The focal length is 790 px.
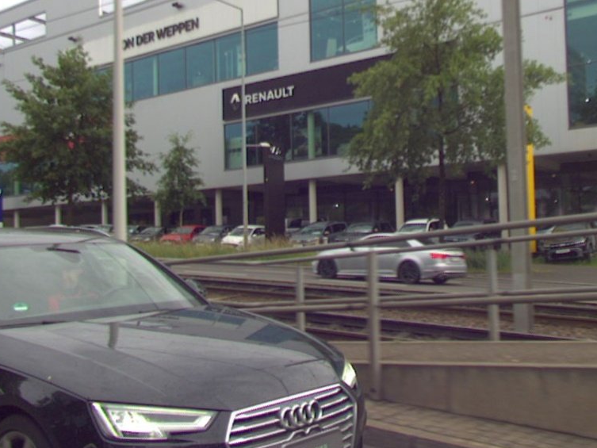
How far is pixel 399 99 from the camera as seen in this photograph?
89.2 ft

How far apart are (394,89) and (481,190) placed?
3320 cm

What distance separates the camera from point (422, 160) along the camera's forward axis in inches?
1169

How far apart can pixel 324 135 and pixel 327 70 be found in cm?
1377

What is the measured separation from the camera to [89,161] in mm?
42984

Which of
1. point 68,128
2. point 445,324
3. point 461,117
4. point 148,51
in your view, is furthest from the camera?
point 148,51

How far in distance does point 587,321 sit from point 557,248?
20.4m

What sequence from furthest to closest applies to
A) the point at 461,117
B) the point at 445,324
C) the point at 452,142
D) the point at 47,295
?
the point at 461,117 → the point at 452,142 → the point at 445,324 → the point at 47,295

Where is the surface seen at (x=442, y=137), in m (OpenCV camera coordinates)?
(4.85, -2.83, 26.49)

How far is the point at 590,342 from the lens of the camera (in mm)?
9440

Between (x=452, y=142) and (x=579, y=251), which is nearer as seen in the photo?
(x=452, y=142)

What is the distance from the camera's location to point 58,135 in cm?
4302

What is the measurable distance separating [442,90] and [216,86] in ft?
86.7

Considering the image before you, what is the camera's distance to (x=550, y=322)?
11870mm

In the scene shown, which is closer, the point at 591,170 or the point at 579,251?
the point at 579,251

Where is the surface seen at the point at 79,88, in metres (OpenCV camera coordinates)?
(-12.01, -7.27, 43.49)

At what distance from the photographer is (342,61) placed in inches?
1750

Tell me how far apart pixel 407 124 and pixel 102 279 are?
72.3 ft

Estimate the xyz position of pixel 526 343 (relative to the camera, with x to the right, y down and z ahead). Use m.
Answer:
(2.88, 1.47, 9.99)

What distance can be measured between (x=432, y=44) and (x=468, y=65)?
4.69 ft

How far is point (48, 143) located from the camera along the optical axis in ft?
138

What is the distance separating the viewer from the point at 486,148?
25.6m
